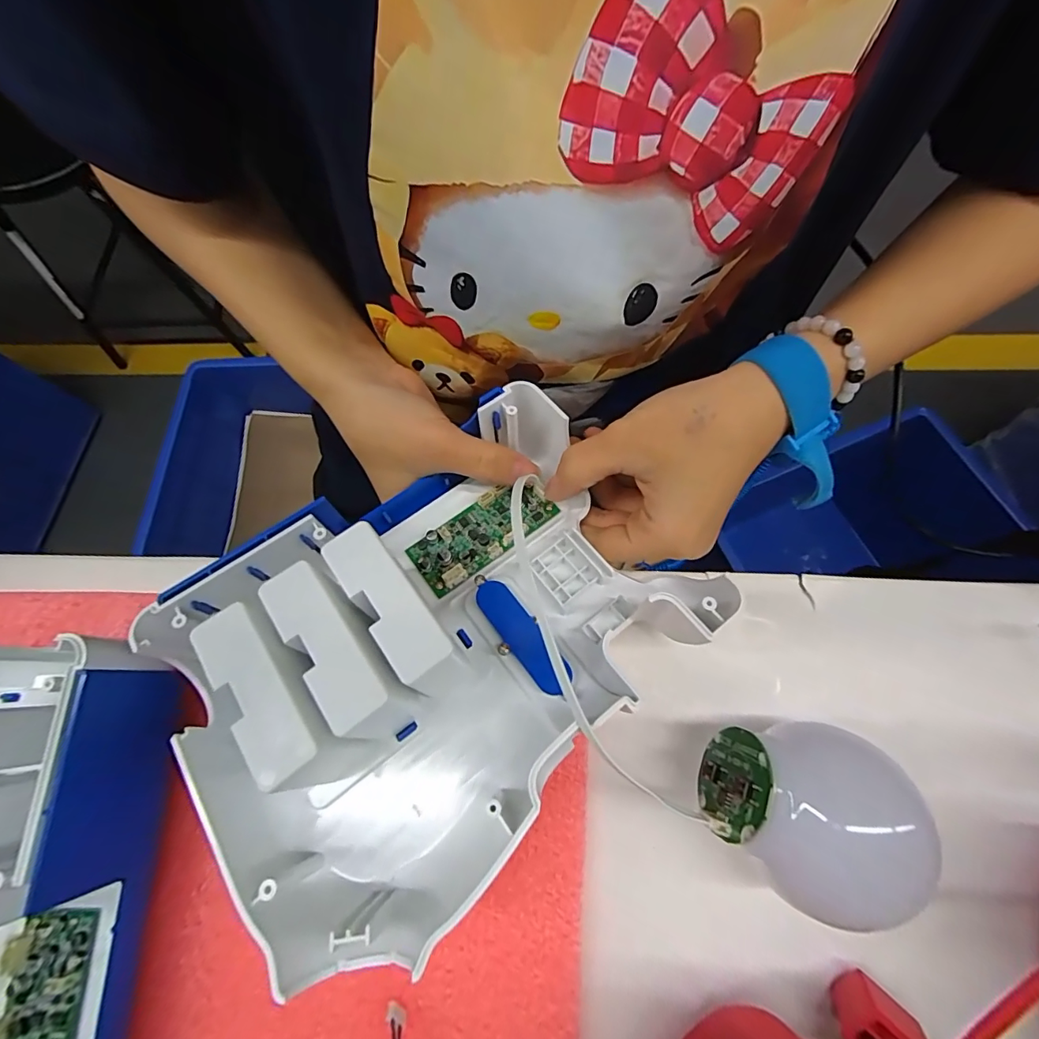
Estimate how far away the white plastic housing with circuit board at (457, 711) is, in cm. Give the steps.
Edges: (587, 501), (235, 909)
True size ≈ 20.5 cm
Size in the image = sqrt((587 - 235)^2 + (909 - 501)^2) = 539 px
Focal length ≈ 470 px
Distance from the camera = focal length * true size / size in the image = 470 * 20.5 / 539 = 17.9 cm
